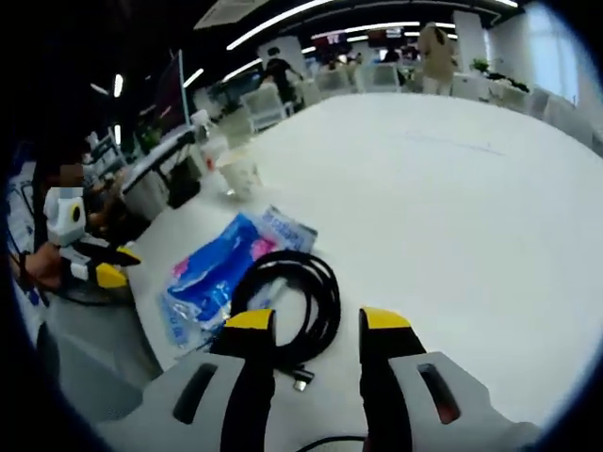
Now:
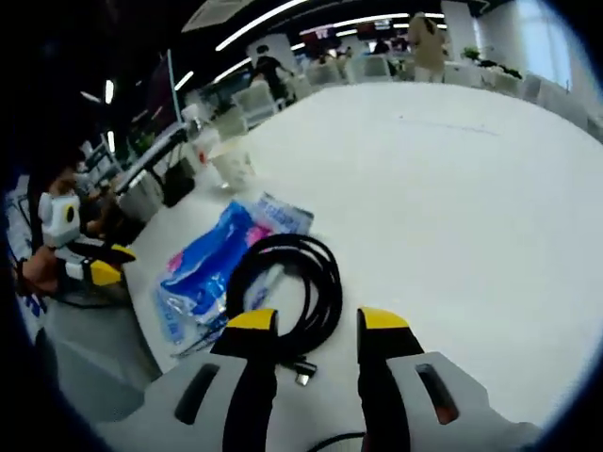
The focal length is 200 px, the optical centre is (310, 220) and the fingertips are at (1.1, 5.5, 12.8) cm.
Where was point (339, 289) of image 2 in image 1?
[338, 306]
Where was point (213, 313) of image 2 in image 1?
[217, 320]
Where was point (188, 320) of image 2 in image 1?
[193, 326]
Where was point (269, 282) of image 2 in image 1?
[272, 294]
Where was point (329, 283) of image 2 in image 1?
[329, 300]
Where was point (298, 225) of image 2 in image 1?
[302, 241]
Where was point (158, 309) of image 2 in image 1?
[163, 313]
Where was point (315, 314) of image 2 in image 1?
[314, 328]
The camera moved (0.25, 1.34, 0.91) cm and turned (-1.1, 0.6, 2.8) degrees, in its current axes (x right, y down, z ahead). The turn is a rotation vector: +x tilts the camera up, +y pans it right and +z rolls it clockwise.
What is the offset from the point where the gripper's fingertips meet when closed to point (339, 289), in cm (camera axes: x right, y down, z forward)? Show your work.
Match in image 1: (338, 306)
Lens distortion: too large to triangulate
Depth by eye: about 14.1 cm
Right of the camera: about 2.2 cm
Down from the camera: about 5.1 cm
Offset = (right, down, depth) - fingertips = (2.2, 5.1, 14.1) - (1.1, 5.5, 12.8) = (1.1, -0.4, 1.3) cm
Between the fingers? maybe
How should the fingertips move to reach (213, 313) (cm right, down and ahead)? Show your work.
Match in image 1: (217, 320)
Lens distortion: too large to triangulate
Depth by eye: about 15.5 cm
Right of the camera: about -9.0 cm
Down from the camera: about 8.6 cm
Offset = (right, down, depth) - fingertips = (-9.0, 8.6, 15.5) - (1.1, 5.5, 12.8) = (-10.1, 3.1, 2.7) cm
Between the fingers? no
